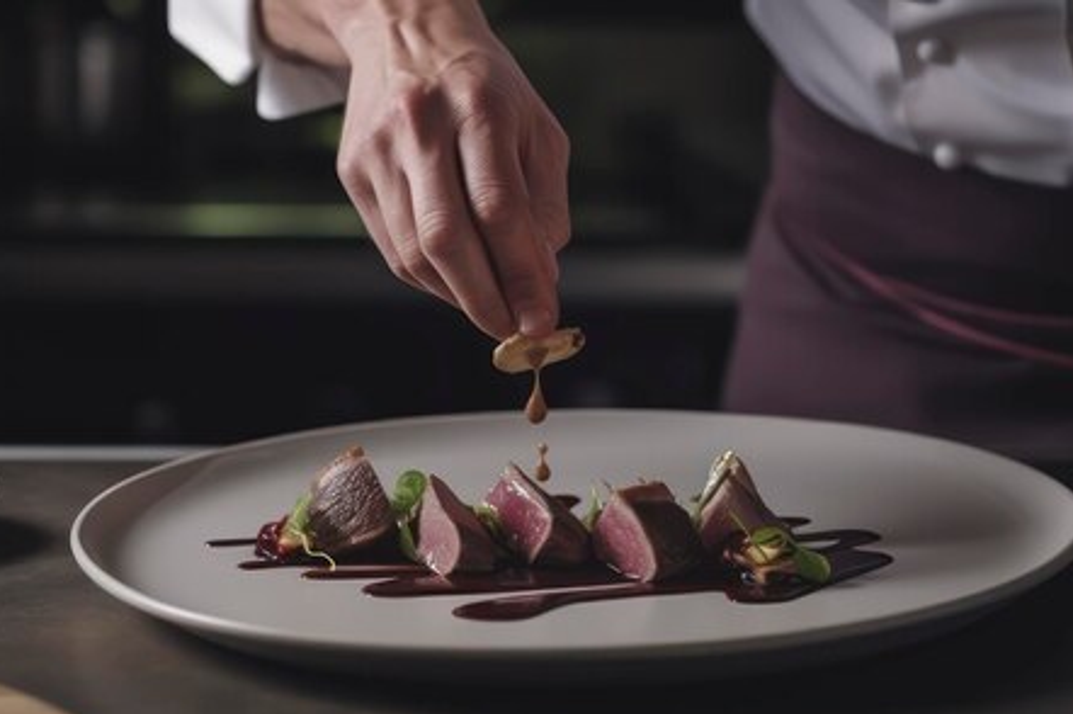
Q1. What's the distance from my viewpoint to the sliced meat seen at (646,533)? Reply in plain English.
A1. 108.8cm.

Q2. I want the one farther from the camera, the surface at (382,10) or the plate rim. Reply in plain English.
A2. The more distant is the surface at (382,10).

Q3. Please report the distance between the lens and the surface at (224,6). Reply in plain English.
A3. Estimated at 144.9cm.

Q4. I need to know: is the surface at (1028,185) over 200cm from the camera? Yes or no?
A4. No.

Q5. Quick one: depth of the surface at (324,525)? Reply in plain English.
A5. The depth is 113.0cm.

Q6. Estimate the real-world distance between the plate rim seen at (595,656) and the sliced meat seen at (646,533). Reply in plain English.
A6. Roughly 13.7cm.

